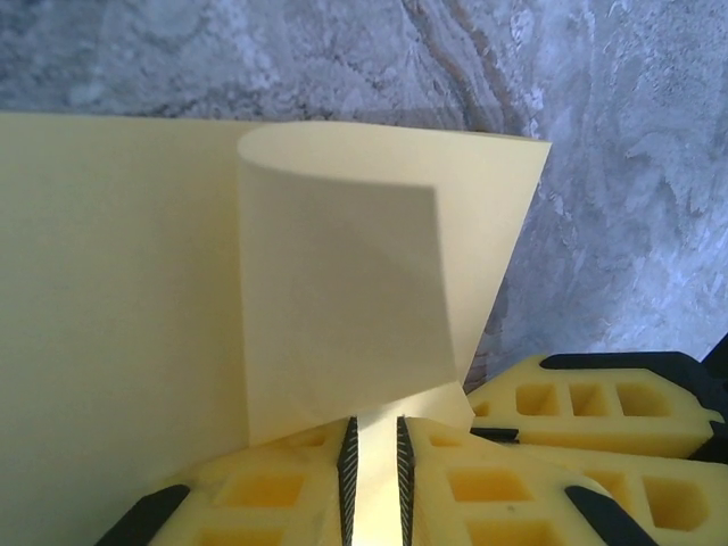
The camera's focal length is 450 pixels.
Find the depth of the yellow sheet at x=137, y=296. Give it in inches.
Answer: 2.0
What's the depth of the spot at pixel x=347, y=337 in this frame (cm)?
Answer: 7.7
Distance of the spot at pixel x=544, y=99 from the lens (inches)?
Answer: 3.6
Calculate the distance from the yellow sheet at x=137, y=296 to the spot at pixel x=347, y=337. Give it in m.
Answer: 0.036
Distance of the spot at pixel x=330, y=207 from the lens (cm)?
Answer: 6.4
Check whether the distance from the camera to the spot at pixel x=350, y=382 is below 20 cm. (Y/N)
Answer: Y
